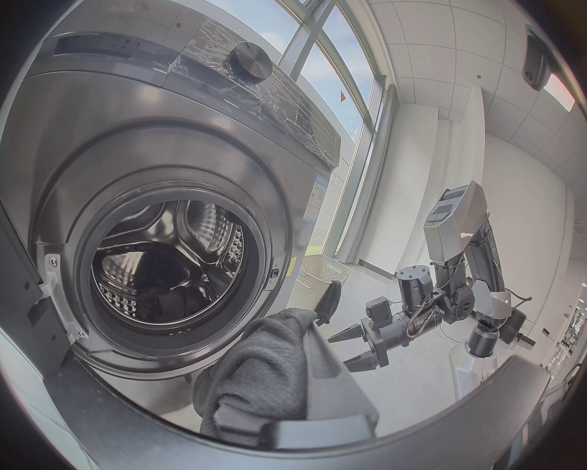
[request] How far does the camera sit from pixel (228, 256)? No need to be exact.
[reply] Roughly 56 cm.
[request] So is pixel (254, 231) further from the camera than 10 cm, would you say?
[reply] Yes
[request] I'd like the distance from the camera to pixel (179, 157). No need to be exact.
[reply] Approximately 15 cm.
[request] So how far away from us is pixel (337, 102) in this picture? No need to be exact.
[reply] Roughly 124 cm from the viewpoint.
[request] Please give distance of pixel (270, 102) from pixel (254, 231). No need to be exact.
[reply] roughly 20 cm
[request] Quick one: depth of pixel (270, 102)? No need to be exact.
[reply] Pixel (270, 102) sits about 18 cm away.
